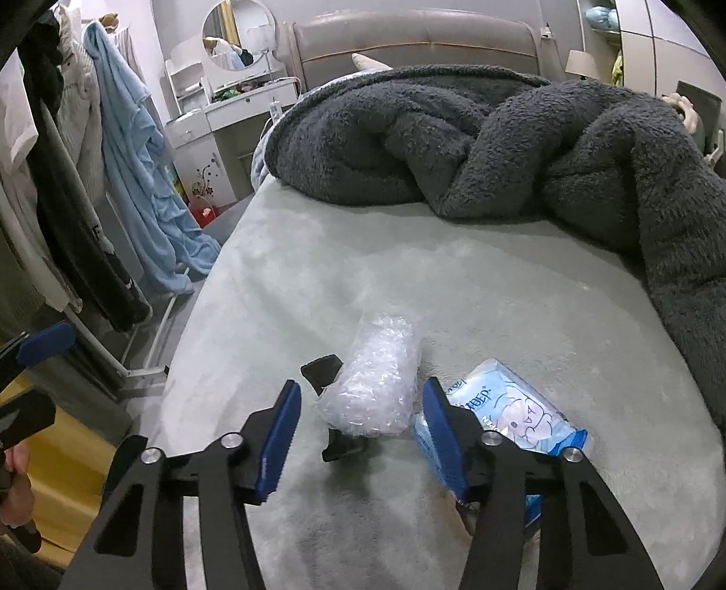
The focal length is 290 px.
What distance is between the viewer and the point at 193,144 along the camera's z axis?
1196 mm

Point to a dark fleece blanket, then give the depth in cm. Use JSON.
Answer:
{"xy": [456, 133], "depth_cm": 25.9}

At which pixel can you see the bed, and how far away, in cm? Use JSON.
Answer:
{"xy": [315, 255], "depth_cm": 26.1}

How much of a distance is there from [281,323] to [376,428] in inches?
4.77

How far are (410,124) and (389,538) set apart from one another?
0.306 m

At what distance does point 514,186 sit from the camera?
0.744 feet

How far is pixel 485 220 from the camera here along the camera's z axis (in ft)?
0.874

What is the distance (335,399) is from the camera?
4.36 inches

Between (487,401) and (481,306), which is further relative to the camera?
(481,306)

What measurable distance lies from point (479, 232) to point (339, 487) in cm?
23.8

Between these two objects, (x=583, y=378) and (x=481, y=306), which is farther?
(x=481, y=306)

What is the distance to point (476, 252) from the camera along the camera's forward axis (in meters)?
0.231

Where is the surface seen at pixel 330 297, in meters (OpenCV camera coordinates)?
(-0.024, 0.002, 0.215)

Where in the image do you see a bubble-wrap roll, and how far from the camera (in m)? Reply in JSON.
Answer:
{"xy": [376, 382], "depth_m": 0.115}

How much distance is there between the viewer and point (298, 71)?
115.6 cm

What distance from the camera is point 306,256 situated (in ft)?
0.863

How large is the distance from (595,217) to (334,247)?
0.248 meters

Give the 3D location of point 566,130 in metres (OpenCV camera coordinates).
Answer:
(0.175, -0.145, 0.172)

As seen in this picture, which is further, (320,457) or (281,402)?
(320,457)

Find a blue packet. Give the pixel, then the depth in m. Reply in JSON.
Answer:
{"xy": [522, 410], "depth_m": 0.102}

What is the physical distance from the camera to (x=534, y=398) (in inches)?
4.15
